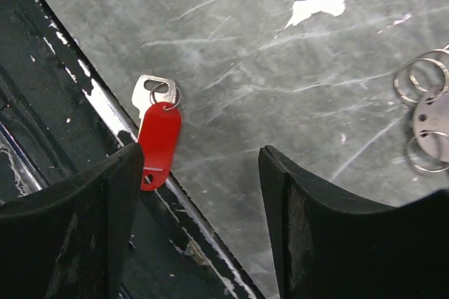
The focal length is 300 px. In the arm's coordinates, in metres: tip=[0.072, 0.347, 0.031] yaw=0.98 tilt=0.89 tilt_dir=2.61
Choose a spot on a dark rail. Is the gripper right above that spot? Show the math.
Dark rail: pixel (32, 125)
Going straight down, the gripper lands at: (209, 145)
Offset right in the picture: about -0.101 m
Offset up in the picture: about 0.011 m
Picture right, in the arm's axes = (cos(yaw), sin(yaw)) = (cos(0.98), sin(0.98)) = (0.557, 0.830)
Picture up, in the arm's axes = (-sin(yaw), cos(yaw)) = (-0.830, 0.557)
Move = offset right * picture right + offset up * picture up = -0.101 * (0.557, 0.830) + 0.011 * (-0.830, 0.557) = (-0.065, -0.078) m
Goal = tip + move = (0.072, 0.347) + (-0.065, -0.078) = (0.007, 0.269) m
Length of the move = sqrt((-0.065)^2 + (-0.078)^2) = 0.102 m
Lined up (within 0.02 m)? 0.102 >= 0.02, so no
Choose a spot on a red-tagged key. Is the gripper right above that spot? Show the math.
Red-tagged key: pixel (159, 134)
Going straight down, the gripper lands at: (209, 145)
Offset right in the picture: about -0.027 m
Offset up in the picture: about 0.006 m
Picture right, in the arm's axes = (cos(yaw), sin(yaw)) = (cos(0.98), sin(0.98)) = (0.557, 0.830)
Picture up, in the arm's axes = (-sin(yaw), cos(yaw)) = (-0.830, 0.557)
Move = offset right * picture right + offset up * picture up = -0.027 * (0.557, 0.830) + 0.006 * (-0.830, 0.557) = (-0.020, -0.019) m
Goal = tip + move = (0.072, 0.347) + (-0.020, -0.019) = (0.052, 0.328) m
Length of the move = sqrt((-0.020)^2 + (-0.019)^2) = 0.028 m
Lined up (within 0.02 m)? 0.028 >= 0.02, so no
